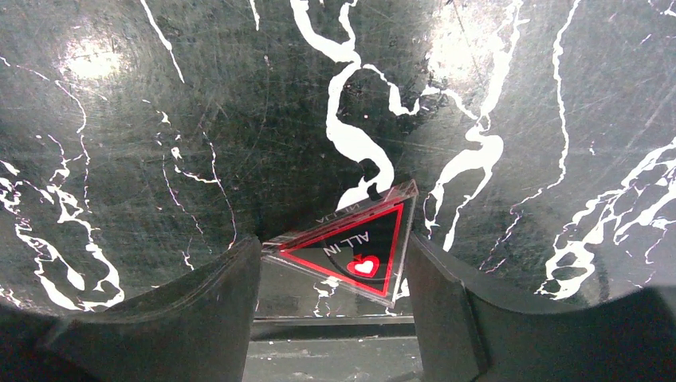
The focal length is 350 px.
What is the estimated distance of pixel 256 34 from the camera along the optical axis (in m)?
0.101

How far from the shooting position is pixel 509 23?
0.100 m

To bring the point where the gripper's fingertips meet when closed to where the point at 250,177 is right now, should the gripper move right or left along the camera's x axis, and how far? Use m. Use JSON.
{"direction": "left", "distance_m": 0.031}

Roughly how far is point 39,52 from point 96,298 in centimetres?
12.4

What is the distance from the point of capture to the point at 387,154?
12.7 cm

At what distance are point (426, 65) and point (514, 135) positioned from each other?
0.143 ft

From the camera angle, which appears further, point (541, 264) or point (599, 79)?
point (541, 264)

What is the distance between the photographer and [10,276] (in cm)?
16.2

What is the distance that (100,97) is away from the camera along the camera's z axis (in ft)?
0.363

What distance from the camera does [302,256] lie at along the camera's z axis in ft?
0.514

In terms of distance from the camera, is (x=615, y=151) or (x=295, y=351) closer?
(x=615, y=151)

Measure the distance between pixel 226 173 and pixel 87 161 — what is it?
5.0 cm

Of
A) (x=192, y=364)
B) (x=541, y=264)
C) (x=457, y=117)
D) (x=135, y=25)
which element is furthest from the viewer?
(x=541, y=264)

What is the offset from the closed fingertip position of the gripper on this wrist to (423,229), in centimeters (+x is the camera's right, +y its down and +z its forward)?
(3.9, -0.4, 0.0)

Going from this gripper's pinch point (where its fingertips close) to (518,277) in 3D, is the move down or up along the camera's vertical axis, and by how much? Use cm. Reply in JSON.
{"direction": "down", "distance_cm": 2.2}

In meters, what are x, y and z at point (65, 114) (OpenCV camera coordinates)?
(-0.091, -0.027, 0.114)

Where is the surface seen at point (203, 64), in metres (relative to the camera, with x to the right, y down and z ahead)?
(-0.041, -0.040, 0.105)

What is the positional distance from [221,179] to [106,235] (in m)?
0.062

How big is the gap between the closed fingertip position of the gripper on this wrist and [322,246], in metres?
0.007

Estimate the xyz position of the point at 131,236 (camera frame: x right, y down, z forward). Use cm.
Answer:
(-9.0, 1.8, 14.8)

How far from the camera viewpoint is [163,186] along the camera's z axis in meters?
0.133

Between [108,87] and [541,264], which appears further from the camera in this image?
[541,264]

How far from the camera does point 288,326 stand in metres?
0.202

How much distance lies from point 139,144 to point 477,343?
121 mm

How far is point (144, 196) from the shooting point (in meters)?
0.135

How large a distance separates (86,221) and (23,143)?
37 millimetres

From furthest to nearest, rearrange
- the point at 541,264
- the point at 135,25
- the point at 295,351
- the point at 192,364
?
1. the point at 295,351
2. the point at 541,264
3. the point at 135,25
4. the point at 192,364
